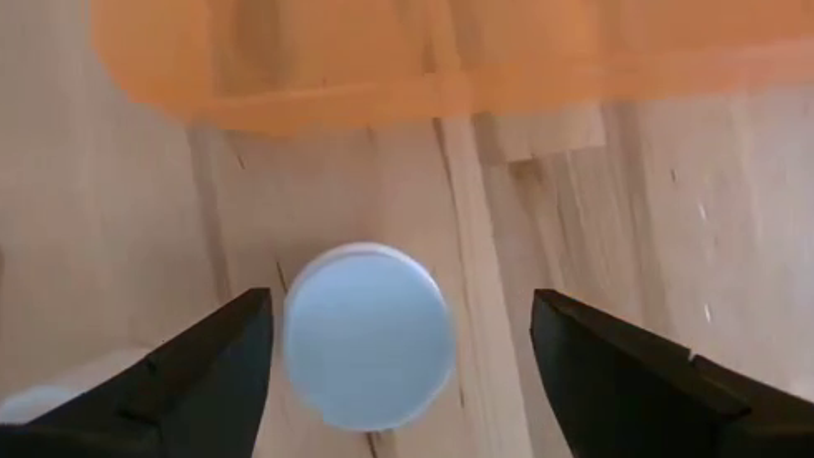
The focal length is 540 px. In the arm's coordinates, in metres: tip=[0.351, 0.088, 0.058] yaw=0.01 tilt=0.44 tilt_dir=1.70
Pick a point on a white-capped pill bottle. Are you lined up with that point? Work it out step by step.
White-capped pill bottle: pixel (370, 337)
Spot straight below the gripper: (412, 308)
Error right in the image ≈ -0.008 m
Error up in the image ≈ -0.006 m
Image right, in the arm's axes = (cos(yaw), sin(yaw)) = (cos(0.01), sin(0.01)) = (1.000, 0.010)
Image up, in the arm's axes = (-sin(yaw), cos(yaw)) = (-0.010, 1.000)
Move = error right · image right + error up · image up = -0.008 · (1.000, 0.010) + (-0.006) · (-0.010, 1.000) = (-0.008, -0.006) m
New position = tip + move = (0.351, 0.088) + (-0.008, -0.006) = (0.343, 0.082) m
Length of the move = √((-0.008)² + (-0.006)²) = 0.010 m
Lined up (within 0.02 m)? 0.010 < 0.02, so yes
